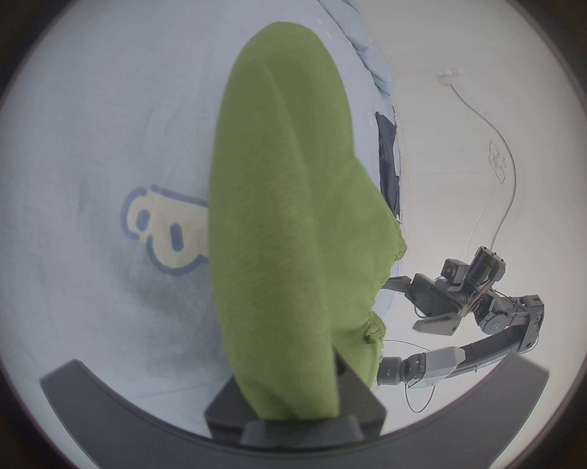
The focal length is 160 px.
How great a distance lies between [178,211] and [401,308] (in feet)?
2.93

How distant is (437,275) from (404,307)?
22.4cm

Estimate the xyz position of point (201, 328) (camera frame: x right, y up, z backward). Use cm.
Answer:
(-4.9, -5.0, -6.9)

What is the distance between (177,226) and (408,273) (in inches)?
34.87

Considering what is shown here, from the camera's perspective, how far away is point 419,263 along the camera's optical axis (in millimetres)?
635

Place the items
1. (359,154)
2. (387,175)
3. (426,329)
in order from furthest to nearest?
1. (387,175)
2. (359,154)
3. (426,329)

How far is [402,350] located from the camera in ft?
2.00

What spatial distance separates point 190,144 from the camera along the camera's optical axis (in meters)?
0.06

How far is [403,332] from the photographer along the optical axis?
614 mm

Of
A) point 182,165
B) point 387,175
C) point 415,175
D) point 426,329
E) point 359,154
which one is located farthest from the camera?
point 415,175

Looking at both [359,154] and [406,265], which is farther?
[406,265]

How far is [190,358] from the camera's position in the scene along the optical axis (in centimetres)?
6.2

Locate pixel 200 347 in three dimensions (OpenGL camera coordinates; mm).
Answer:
(-51, -62, -67)

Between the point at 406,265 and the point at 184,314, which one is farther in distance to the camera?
the point at 406,265

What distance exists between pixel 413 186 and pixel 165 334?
0.96m

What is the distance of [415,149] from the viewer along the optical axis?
0.67m

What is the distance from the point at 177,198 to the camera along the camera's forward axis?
61mm

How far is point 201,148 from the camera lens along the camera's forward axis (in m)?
0.07

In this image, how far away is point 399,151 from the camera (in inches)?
26.29

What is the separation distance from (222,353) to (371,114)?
0.51 metres

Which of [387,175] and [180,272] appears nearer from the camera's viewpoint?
[180,272]

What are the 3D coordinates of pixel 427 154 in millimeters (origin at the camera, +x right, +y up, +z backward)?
(706, 421, -617)

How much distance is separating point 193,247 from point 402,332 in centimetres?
94.2
